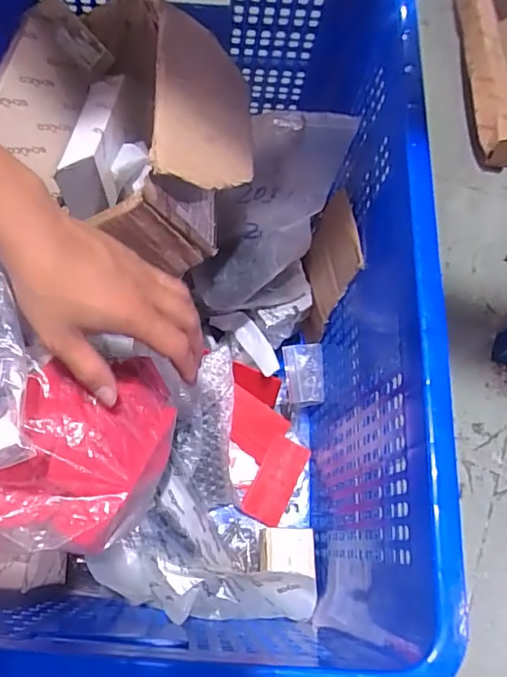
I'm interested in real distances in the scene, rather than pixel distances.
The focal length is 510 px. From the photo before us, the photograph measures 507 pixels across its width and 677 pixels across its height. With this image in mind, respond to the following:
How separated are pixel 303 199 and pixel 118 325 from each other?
25.1 cm

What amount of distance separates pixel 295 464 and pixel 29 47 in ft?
1.665

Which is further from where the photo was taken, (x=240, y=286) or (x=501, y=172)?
(x=501, y=172)

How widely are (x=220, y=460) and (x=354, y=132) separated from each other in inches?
14.32

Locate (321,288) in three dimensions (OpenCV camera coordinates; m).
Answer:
(0.070, -0.052, 0.583)

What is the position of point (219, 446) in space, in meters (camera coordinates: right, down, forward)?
(-0.039, 0.117, 0.540)

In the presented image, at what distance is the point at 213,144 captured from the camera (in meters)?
0.455

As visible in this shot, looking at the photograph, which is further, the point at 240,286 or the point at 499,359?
the point at 499,359

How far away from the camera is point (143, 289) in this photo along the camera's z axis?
0.373m

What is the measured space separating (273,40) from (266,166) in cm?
13.5

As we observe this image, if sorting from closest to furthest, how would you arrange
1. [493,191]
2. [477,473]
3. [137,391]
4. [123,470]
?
1. [123,470]
2. [137,391]
3. [477,473]
4. [493,191]

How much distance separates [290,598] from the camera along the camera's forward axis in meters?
0.466

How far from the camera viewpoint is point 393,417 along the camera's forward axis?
540mm

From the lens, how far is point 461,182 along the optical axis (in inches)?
32.85

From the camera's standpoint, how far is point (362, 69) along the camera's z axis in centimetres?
59.0

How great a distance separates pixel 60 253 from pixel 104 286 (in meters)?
0.036

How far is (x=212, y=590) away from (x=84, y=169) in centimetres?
37.7

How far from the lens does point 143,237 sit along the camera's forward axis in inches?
17.68

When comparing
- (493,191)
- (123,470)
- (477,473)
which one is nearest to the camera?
(123,470)

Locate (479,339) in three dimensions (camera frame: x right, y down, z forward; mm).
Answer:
(296, 7, 729)

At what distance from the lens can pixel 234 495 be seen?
57.0 cm

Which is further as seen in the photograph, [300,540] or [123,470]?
[300,540]

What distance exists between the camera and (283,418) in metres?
0.618
